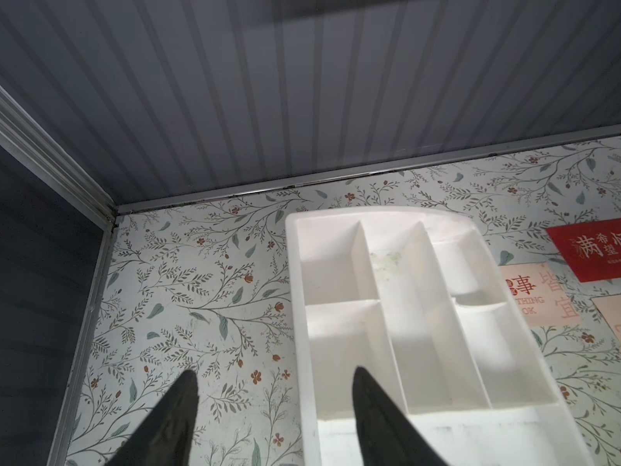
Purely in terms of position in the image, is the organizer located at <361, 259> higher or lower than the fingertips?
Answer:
Higher.
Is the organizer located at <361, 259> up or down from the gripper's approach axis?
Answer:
Down.
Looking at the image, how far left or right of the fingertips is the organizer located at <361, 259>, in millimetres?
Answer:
77mm to the right.
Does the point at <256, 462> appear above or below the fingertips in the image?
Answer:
Below.
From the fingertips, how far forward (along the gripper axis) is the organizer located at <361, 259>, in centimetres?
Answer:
Around 12.9cm.
